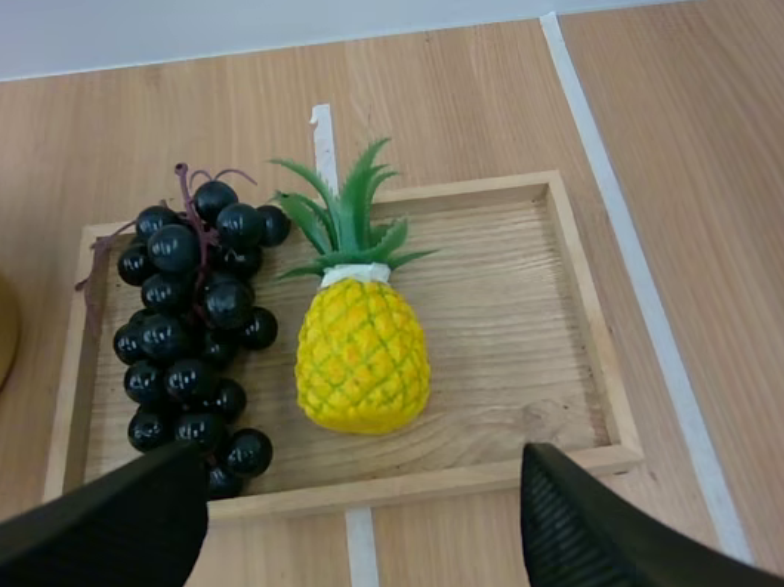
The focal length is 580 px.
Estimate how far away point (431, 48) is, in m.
0.394
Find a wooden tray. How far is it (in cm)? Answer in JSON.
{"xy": [522, 358], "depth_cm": 28.7}
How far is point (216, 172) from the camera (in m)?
0.352
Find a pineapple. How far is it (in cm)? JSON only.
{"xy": [361, 368], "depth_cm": 22.5}
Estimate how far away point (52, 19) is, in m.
0.356
